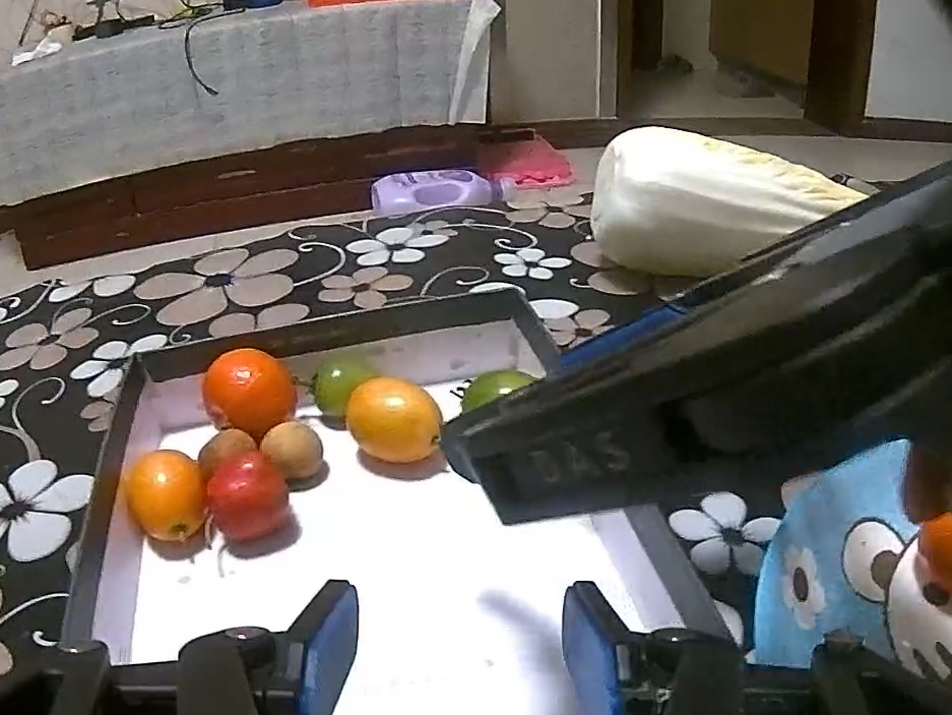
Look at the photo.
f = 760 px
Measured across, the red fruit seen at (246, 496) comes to 3 centimetres.
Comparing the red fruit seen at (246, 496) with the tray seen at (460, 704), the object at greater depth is the red fruit.
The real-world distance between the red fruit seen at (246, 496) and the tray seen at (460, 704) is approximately 10 centimetres.
